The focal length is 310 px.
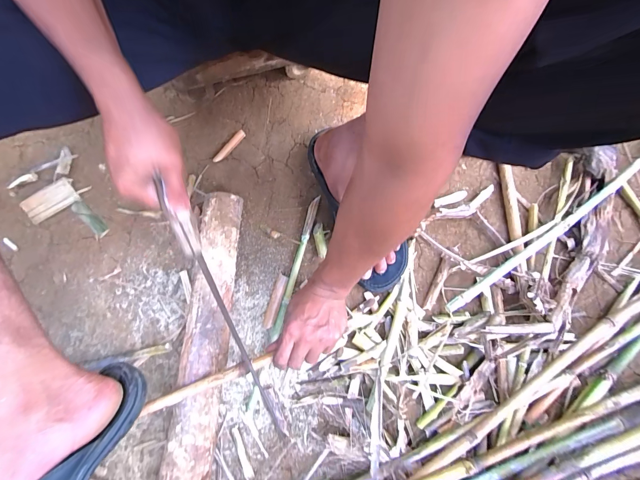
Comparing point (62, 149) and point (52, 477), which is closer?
point (52, 477)

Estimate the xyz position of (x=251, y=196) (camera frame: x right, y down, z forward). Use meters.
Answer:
(-0.121, -0.076, 0.553)

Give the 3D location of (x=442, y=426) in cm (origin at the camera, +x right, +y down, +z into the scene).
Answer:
(18.2, 27.7, 46.6)

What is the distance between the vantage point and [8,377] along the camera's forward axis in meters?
0.324

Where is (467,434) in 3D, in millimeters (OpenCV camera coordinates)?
(208, 272, 440)

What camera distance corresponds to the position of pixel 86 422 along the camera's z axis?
0.356 metres

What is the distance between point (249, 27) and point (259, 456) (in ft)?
1.851

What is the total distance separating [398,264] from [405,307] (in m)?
0.070

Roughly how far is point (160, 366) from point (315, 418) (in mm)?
254

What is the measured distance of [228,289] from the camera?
0.466 m

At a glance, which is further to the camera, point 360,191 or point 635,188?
point 635,188

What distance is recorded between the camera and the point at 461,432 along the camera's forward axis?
1.466 ft

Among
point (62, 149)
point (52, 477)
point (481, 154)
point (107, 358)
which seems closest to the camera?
point (481, 154)

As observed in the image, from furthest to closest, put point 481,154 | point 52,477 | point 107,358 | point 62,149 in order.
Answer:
point 62,149, point 107,358, point 52,477, point 481,154

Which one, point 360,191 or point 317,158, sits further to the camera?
point 317,158

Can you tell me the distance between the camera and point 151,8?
0.319m

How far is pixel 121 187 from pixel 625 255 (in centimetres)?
76.8

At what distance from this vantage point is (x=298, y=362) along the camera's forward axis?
0.418 meters

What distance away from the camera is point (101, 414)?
367 mm

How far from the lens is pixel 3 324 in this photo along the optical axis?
1.074 feet

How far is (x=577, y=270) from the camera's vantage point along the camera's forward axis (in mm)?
512

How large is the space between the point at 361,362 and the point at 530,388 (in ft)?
0.797

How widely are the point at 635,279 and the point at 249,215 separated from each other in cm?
66.6
